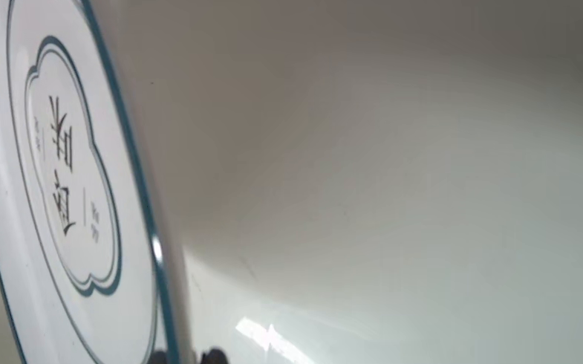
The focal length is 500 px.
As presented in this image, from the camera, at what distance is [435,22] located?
0.540 ft

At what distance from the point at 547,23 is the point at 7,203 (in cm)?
19.1

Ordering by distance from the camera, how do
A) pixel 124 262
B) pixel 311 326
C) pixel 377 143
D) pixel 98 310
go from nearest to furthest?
pixel 124 262, pixel 98 310, pixel 377 143, pixel 311 326

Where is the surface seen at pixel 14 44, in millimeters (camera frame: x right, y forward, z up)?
(-91, 147, 41)

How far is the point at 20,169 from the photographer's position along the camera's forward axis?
0.564 feet

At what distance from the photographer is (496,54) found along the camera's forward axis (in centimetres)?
15.9

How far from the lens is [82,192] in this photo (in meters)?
0.14

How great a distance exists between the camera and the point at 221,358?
0.10 meters

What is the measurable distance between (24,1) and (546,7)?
15.0 centimetres

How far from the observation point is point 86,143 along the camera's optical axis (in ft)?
0.42

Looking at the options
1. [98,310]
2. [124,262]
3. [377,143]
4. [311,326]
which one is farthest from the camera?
[311,326]

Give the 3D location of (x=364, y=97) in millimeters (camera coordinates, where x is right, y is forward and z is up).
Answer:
(23, 177, 28)

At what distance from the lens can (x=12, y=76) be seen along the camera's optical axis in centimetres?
15.5

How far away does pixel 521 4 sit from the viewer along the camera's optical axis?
154 millimetres

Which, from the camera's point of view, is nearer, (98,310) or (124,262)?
(124,262)

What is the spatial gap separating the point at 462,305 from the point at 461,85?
0.207ft

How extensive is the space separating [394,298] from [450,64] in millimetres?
73

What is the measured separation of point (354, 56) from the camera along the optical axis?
177mm

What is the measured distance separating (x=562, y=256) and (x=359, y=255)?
56 mm

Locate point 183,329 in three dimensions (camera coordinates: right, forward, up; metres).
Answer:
(-0.019, 0.089, -0.023)

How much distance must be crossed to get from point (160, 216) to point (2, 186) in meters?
0.13

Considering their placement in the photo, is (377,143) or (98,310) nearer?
(98,310)
